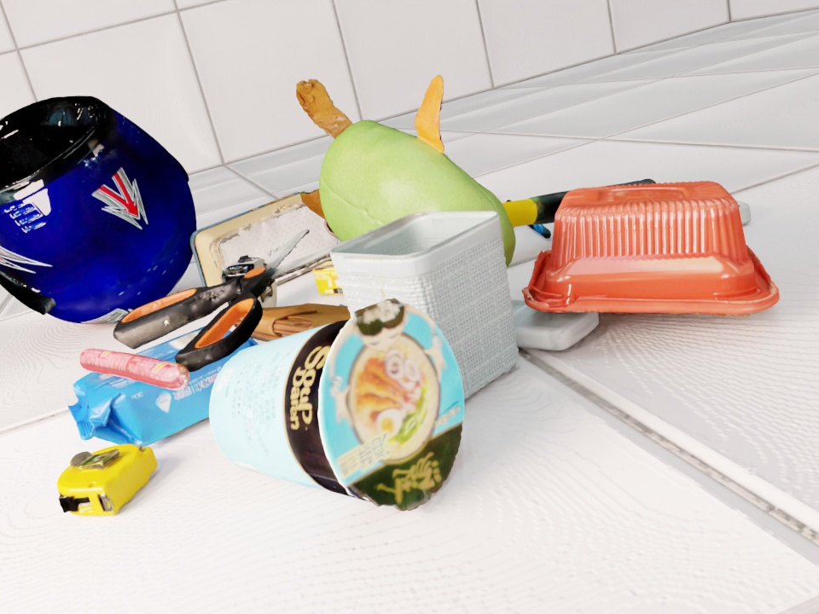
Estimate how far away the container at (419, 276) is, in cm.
53.5
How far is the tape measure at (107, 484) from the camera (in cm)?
51.2
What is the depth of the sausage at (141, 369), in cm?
55.2
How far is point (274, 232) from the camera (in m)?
0.899
